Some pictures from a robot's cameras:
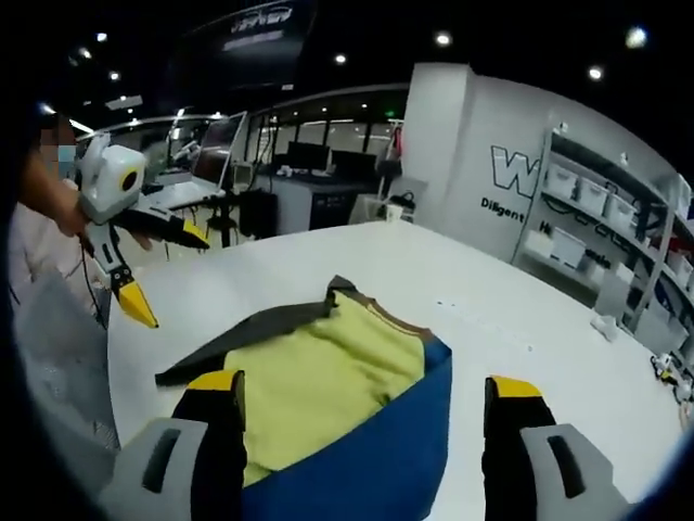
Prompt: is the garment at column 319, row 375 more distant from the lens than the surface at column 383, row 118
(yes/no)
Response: no

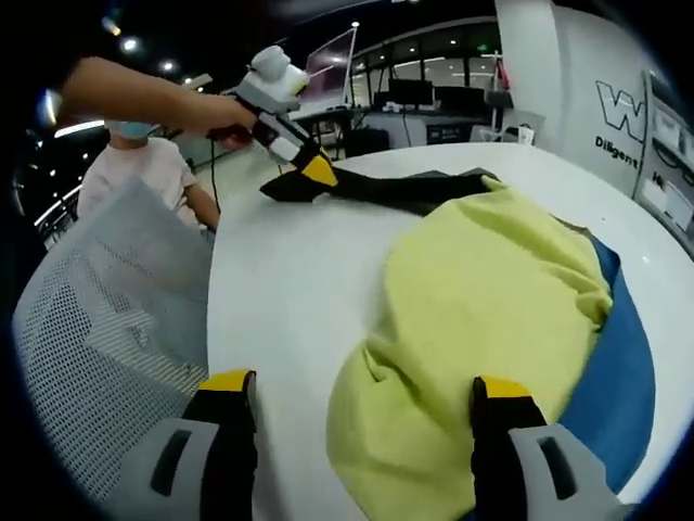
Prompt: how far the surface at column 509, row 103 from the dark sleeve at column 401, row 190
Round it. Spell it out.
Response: two hundred forty-six centimetres

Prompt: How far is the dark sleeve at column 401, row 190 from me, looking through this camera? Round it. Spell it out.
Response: twenty-eight centimetres

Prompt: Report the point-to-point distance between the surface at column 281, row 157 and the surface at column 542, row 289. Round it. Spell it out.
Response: thirty centimetres

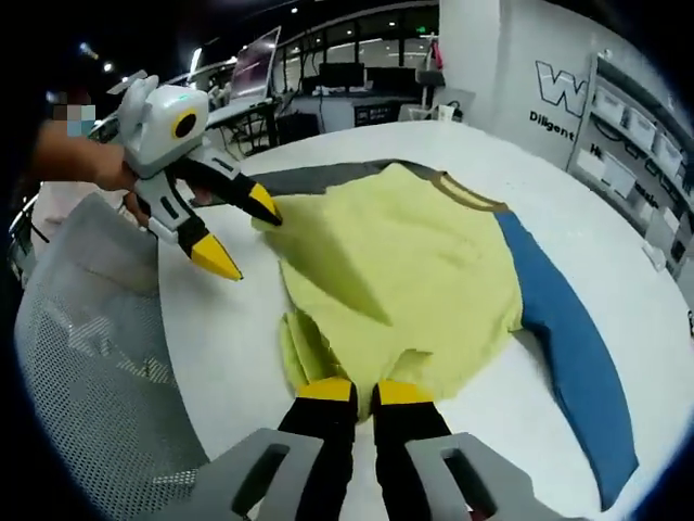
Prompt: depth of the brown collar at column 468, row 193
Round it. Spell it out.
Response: thirty-three centimetres

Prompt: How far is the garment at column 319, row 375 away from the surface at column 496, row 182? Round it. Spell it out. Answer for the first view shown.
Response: two hundred sixty-two centimetres

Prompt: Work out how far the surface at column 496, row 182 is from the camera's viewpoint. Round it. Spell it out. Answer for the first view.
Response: two hundred six centimetres

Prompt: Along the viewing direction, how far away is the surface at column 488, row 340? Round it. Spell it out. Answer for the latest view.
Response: sixteen centimetres

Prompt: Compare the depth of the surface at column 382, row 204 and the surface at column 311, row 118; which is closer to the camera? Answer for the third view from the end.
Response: the surface at column 382, row 204

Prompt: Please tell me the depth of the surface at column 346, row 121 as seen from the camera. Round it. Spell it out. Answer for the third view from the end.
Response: three hundred forty-eight centimetres

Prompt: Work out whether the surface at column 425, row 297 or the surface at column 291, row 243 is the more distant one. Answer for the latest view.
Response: the surface at column 291, row 243

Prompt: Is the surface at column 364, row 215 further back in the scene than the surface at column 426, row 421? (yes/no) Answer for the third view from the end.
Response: yes

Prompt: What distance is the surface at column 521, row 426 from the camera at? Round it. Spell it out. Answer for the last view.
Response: eleven centimetres

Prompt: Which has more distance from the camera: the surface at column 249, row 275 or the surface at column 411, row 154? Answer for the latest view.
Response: the surface at column 411, row 154

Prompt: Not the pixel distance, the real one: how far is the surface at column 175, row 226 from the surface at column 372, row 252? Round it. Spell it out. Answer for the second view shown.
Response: twenty-five centimetres

